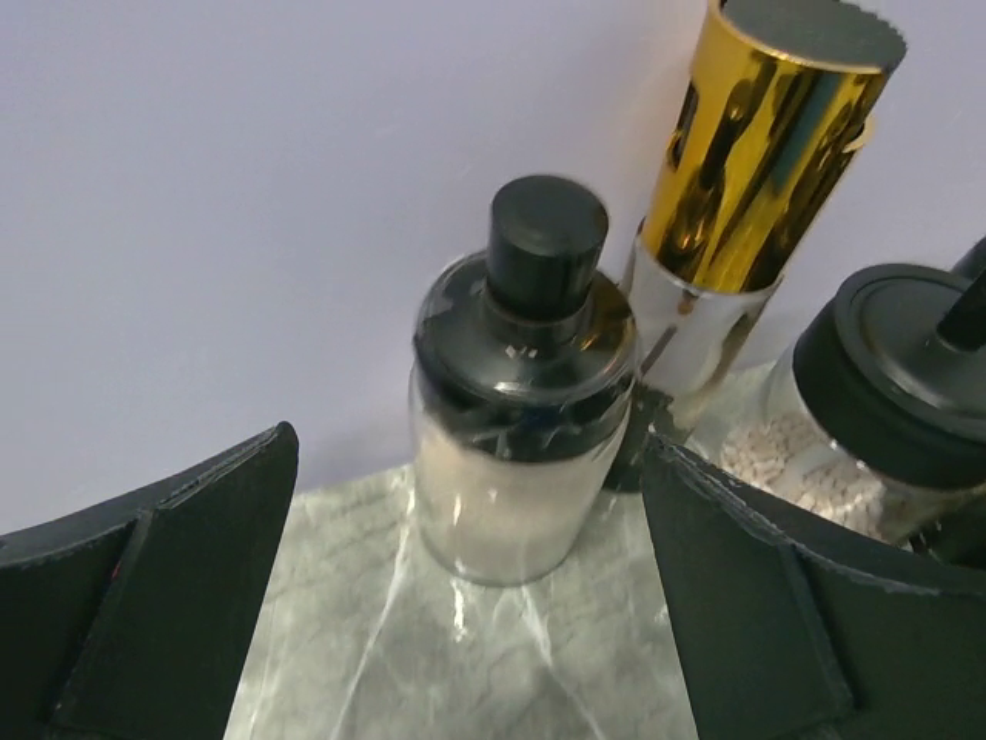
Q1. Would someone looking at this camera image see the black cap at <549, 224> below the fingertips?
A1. no

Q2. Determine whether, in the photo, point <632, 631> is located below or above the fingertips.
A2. below

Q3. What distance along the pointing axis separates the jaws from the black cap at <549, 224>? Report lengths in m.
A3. 0.019

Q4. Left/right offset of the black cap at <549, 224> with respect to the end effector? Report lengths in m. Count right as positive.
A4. +0.017

